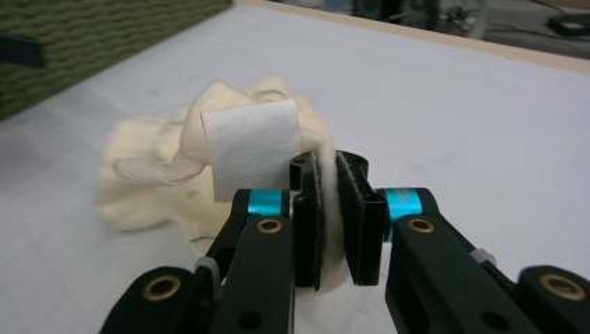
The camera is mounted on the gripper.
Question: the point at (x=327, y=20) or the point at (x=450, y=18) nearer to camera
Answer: point at (x=327, y=20)

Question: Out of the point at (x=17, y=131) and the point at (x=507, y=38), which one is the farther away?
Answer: point at (x=507, y=38)

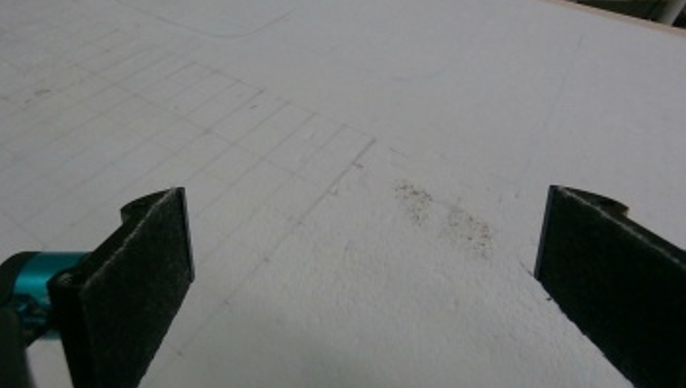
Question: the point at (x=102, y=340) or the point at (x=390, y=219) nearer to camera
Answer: point at (x=102, y=340)

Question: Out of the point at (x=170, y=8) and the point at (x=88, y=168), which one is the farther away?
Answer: point at (x=170, y=8)

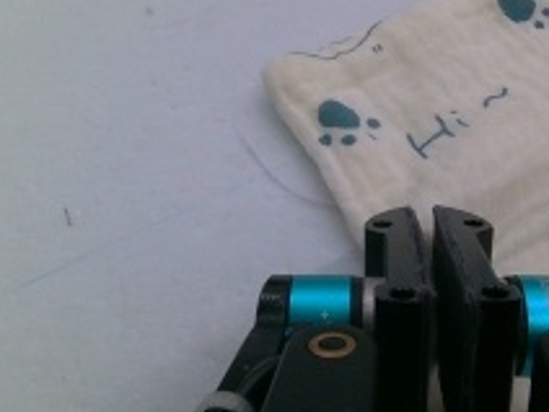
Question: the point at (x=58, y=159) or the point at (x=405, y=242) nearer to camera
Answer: point at (x=405, y=242)

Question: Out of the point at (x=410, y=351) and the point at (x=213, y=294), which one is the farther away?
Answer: point at (x=213, y=294)

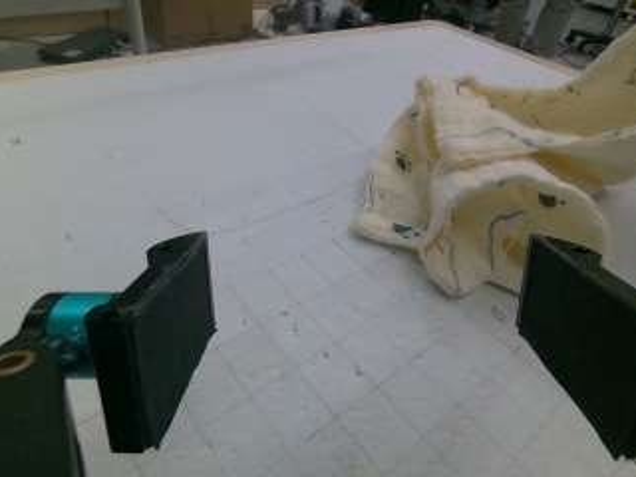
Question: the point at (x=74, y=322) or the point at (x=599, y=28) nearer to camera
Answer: point at (x=74, y=322)

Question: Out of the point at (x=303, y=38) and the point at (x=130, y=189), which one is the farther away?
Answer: point at (x=303, y=38)

